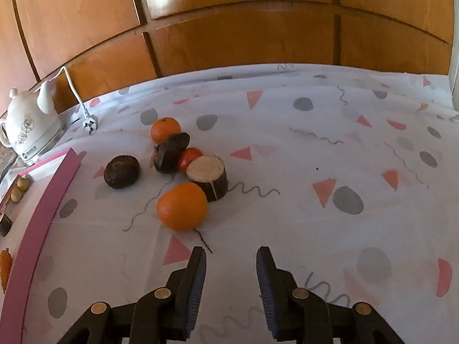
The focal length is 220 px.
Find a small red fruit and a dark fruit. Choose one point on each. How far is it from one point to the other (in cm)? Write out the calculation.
Small red fruit: at (189, 154), depth ≈ 20.4 cm
Dark fruit: at (122, 171), depth ≈ 20.8 cm
Offset in the image plane ≈ 7.7 cm
Depth offset = 20.8 - 20.4 = 0.4 cm
Distance = sqrt(offset in the image plane^2 + depth offset^2) = sqrt(7.7^2 + 0.4^2) = 7.7 cm
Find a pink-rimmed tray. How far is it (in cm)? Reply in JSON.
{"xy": [54, 179], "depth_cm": 20.6}
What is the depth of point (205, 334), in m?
0.114
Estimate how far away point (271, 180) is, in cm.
19.7
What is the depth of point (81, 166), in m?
0.261
